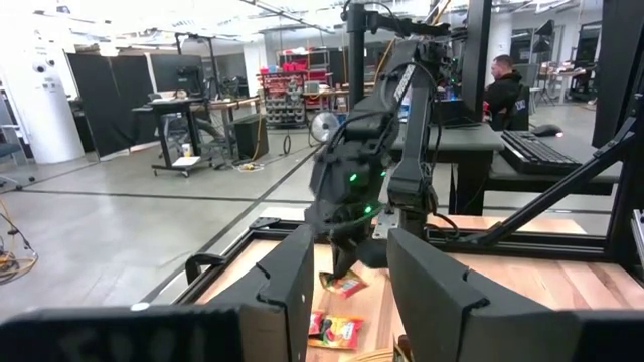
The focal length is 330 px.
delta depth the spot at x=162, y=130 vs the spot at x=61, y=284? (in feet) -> ~5.6 ft
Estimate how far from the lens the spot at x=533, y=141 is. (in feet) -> ~3.3 ft
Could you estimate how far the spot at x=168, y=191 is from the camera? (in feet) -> ~11.1 ft
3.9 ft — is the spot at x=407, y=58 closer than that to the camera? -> yes
